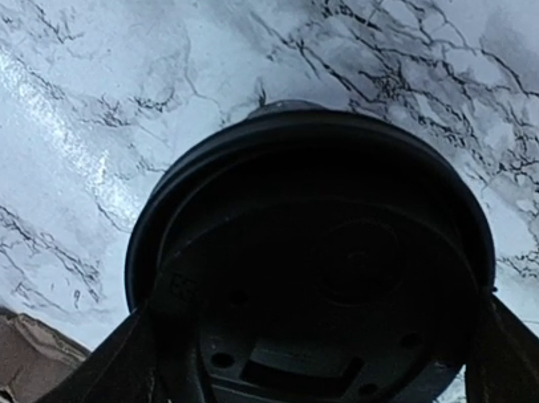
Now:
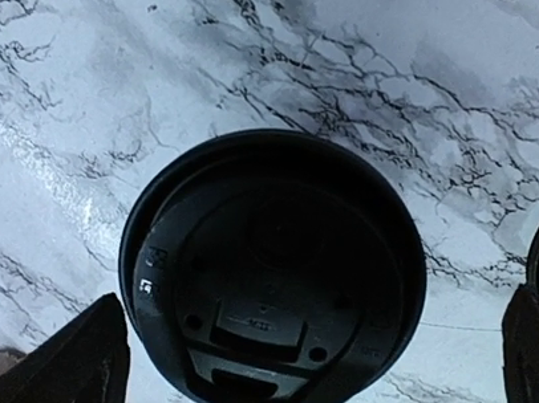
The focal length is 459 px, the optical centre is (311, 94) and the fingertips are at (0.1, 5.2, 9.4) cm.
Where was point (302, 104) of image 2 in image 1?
[362, 66]
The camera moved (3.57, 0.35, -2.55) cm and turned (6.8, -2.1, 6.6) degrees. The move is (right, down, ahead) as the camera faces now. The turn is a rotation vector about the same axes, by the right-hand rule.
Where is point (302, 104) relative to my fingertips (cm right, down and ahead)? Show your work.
Match in image 1: (362, 66)
Lens distortion: small
Without the rotation = (362, 66) rotated by (-6.8, 2.1, -6.6) degrees = (379, 114)
Shift in x = 379 - 302 = 77 px
Pixels from centre = 379 - 311 = 68 px
Depth = (focal length * move right - pixels from centre * move ahead) / shift = (459 * 3.57 - 68 * (-2.55)) / 77 = (1638.63 - (-173.4)) / 77 = 1812.03 / 77 = 23.5 cm
Right of the camera = (x - centre x) * depth / focal length = (302 - 311) * 23.5 / 459 = -0.5 cm
Down from the camera = (y - centre y) * depth / focal length = (104 - 94) * 23.5 / 459 = 0.5 cm
Offset = (right, down, depth) - fingertips = (-0.5, 0.5, 23.5) - (0.1, 5.2, 9.4) = (-0.6, -4.7, 14.1) cm
Between the fingers? no
